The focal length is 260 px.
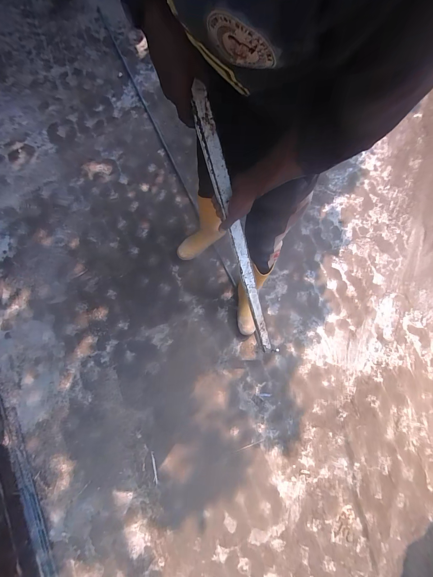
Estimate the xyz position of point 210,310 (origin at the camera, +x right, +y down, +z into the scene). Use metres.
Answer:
(-0.028, 0.097, 1.178)

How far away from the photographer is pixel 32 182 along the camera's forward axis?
4.181 ft

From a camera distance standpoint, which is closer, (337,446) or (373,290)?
(337,446)

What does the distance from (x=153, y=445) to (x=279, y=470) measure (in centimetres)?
51.3

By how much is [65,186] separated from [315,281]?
1275 mm

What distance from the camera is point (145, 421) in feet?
3.500

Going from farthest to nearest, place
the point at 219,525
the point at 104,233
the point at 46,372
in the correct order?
the point at 104,233, the point at 46,372, the point at 219,525

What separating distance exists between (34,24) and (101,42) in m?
0.382

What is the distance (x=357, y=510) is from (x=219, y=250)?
1.180 meters

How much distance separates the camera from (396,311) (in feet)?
3.831

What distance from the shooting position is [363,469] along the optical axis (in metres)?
1.041

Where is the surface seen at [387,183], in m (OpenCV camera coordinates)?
(0.823, -0.508, 1.265)

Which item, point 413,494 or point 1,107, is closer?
point 413,494

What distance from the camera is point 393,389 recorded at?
1.103 meters

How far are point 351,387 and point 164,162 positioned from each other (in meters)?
1.337

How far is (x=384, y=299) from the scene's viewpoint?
3.865 feet

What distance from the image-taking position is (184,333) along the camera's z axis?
3.789ft

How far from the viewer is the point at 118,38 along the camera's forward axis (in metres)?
1.371

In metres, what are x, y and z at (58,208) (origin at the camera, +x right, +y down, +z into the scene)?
(-0.751, -0.381, 1.251)

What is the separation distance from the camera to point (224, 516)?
99.7 cm

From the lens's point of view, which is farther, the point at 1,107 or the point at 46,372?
the point at 1,107

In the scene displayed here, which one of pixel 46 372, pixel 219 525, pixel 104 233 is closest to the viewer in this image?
pixel 219 525

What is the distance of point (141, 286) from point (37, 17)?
5.193 feet
